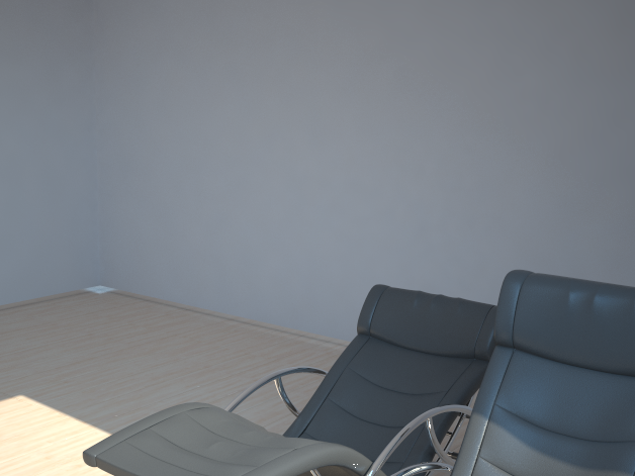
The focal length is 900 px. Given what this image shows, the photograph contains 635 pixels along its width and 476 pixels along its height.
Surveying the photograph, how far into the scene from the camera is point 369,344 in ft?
14.2

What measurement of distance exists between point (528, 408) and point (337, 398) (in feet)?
3.68

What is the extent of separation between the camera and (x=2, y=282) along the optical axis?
7.52 meters

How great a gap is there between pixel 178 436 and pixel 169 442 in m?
0.05

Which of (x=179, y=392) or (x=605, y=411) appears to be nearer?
(x=605, y=411)

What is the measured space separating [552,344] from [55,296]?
5.73 metres

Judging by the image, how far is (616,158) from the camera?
542 cm

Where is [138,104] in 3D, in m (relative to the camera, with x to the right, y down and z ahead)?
(-1.55, -1.15, 7.79)

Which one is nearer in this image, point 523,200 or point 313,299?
point 523,200

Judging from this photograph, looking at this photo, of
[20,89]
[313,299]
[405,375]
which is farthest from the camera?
[20,89]

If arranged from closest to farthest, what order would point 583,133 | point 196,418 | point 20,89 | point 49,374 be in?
point 196,418 → point 583,133 → point 49,374 → point 20,89

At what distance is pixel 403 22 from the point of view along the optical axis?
617 centimetres

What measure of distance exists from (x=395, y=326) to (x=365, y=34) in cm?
277

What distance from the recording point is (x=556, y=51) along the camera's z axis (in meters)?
5.57

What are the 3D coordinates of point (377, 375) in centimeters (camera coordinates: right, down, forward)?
(28, 64, 414)

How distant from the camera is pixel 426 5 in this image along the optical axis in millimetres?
6058

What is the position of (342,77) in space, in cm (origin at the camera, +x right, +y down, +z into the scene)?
(18, -115, 652)

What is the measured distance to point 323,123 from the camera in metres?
6.66

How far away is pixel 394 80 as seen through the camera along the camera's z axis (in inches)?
247

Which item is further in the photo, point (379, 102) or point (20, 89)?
point (20, 89)

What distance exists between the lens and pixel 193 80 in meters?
7.38

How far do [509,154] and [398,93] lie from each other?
0.92m

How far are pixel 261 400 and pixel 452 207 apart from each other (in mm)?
1848
